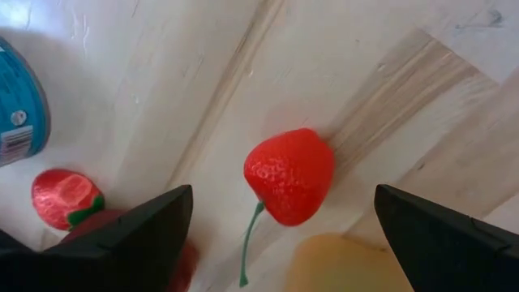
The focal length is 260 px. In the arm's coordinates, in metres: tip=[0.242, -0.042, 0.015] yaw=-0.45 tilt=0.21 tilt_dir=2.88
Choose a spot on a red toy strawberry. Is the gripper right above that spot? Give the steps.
Red toy strawberry: at (289, 175)
Spot straight below the gripper: (286, 194)
Offset right in the image ≈ 0.001 m
Offset up in the image ≈ 0.009 m
Image right, in the arm's axes = (cos(yaw), sin(yaw)) = (cos(-0.45), sin(-0.45)) = (0.900, -0.435)
Image up, in the arm's axes = (-sin(yaw), cos(yaw)) = (0.435, 0.900)
Move = offset right × image right + offset up × image up = 0.001 × (0.900, -0.435) + 0.009 × (0.435, 0.900) = (0.005, 0.008) m
Goal = tip + move = (0.242, -0.042) + (0.005, 0.008) = (0.247, -0.034) m
Distance to move = √(0.005² + 0.008²) = 0.009 m
Lined up (within 0.02 m)? 0.009 < 0.02, so yes
